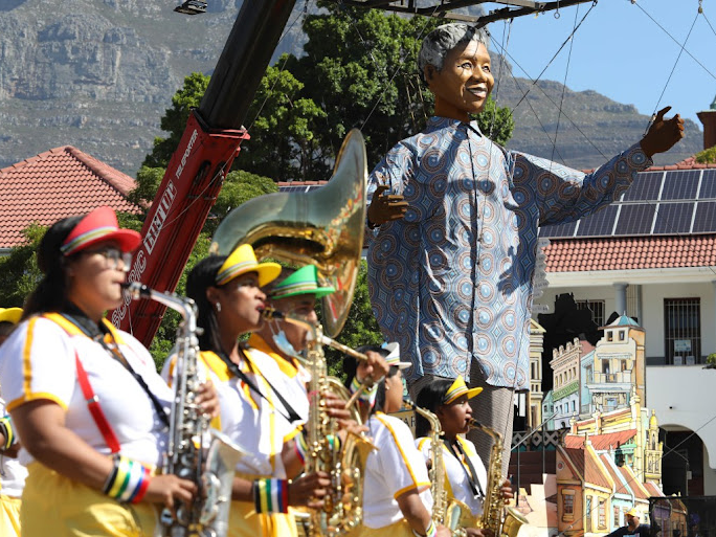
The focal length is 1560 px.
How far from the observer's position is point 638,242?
101 ft

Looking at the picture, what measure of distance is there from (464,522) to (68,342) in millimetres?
3397

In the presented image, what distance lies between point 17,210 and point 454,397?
27.9 m

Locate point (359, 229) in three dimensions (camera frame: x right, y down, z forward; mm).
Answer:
(6, -157, 6316)

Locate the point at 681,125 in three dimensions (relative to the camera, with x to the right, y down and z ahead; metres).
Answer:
(1.49, -0.66, 7.17)

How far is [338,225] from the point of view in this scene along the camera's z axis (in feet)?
21.1

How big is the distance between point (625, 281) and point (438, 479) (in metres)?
24.5

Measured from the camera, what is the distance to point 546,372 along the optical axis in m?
25.1

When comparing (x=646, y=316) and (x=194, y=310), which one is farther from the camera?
(x=646, y=316)

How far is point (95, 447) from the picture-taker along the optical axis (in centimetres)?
414

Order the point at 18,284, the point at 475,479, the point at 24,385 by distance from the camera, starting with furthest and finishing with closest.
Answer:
the point at 18,284 > the point at 475,479 > the point at 24,385

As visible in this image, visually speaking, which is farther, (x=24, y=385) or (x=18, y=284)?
(x=18, y=284)

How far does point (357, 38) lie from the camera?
33656 millimetres

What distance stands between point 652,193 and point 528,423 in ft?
25.8

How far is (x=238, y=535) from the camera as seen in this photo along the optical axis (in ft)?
15.8

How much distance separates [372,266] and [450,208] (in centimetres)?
51

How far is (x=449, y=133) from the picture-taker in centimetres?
739

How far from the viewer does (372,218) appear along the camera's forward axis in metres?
6.72

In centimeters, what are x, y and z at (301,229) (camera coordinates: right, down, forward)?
(-23, -16, 650)

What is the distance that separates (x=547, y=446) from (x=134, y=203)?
683 cm

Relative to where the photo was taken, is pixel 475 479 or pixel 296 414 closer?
pixel 296 414

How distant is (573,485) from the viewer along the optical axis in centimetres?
2191

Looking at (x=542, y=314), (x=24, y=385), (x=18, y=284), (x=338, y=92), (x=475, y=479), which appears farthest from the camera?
(x=338, y=92)
